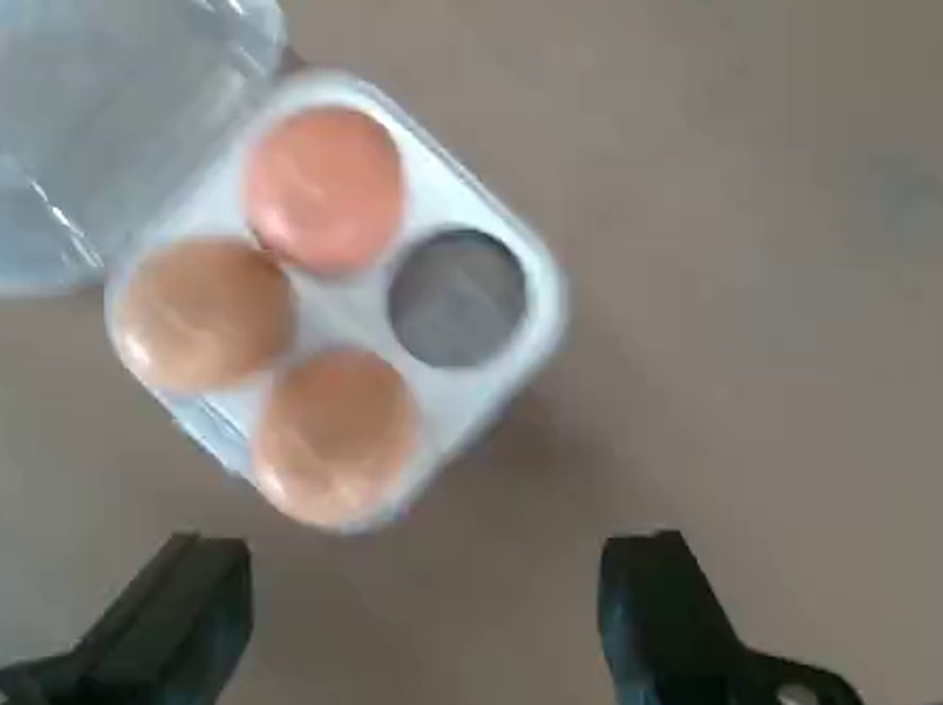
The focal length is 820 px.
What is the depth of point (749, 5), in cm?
24.6
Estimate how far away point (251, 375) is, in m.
0.212
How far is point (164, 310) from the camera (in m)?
0.197
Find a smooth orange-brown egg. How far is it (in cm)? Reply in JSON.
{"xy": [323, 189], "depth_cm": 19.4}
